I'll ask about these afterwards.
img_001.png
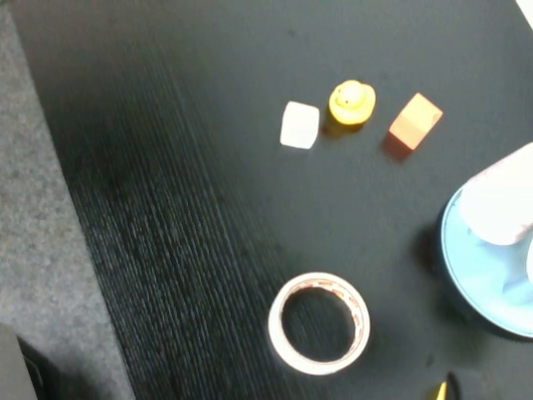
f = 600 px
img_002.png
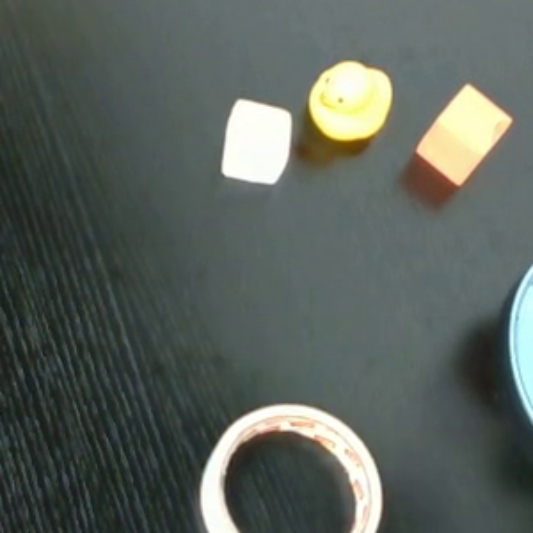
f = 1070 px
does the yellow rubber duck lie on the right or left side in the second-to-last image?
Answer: Right
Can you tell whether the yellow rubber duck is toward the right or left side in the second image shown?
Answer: Right
